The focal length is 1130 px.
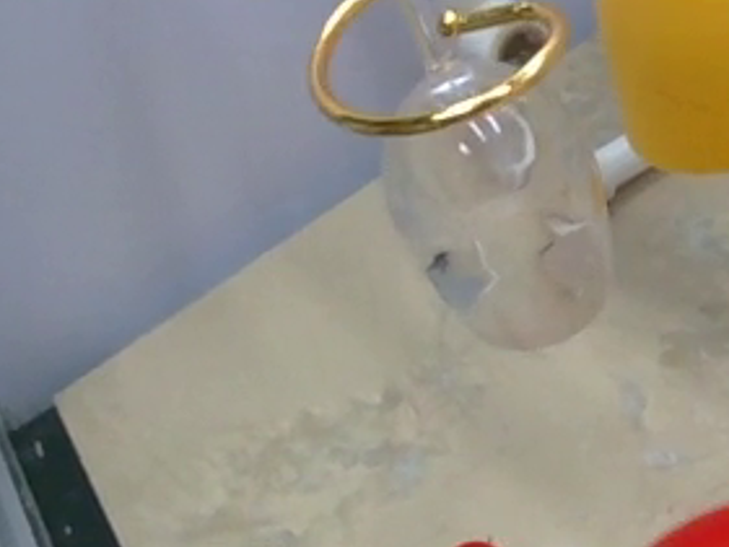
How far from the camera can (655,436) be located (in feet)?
1.772

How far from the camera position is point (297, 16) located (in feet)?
2.422

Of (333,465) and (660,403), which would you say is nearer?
(660,403)

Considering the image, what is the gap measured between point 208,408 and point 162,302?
12.8 centimetres

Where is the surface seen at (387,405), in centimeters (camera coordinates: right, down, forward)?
(1.5, 7.4, 63.0)

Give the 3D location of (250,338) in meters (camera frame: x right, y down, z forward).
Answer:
(-0.067, 0.041, 0.716)

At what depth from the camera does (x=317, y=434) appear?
0.638m

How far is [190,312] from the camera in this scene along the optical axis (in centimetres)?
76.0

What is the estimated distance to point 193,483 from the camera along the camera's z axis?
2.140 ft

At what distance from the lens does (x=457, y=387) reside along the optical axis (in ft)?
2.026

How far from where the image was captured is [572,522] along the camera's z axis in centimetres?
52.7

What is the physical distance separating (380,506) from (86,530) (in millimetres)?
184

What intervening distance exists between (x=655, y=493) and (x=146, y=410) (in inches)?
12.93

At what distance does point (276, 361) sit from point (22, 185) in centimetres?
18.4

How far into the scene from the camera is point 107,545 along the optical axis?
64.9cm

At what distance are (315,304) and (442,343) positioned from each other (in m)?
0.103

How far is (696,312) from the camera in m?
0.585

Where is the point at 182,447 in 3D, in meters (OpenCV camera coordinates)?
(-0.102, 0.102, 0.676)

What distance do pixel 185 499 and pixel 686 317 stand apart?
0.294m
